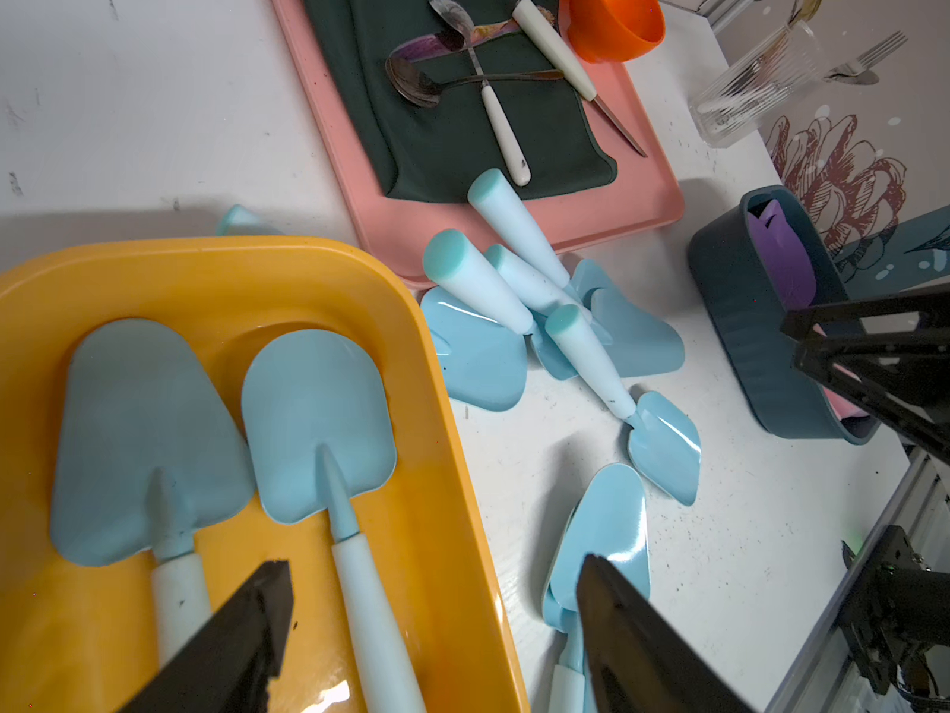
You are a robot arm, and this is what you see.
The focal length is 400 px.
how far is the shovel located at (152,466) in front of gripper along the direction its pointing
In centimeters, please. 6.7 centimeters in the pointing direction.
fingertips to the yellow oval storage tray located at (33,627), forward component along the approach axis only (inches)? About 0.7 inches along the axis.
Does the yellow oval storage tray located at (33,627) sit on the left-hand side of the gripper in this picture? yes
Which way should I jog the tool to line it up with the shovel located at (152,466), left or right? It's left for the shovel located at (152,466).
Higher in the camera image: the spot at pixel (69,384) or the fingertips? In the camera image, the spot at pixel (69,384) appears higher than the fingertips.
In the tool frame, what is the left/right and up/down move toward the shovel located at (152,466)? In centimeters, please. Move the gripper 11.9 centimeters to the left and 3.0 centimeters down.
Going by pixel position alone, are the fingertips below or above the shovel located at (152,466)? In the image, the fingertips are below the shovel located at (152,466).
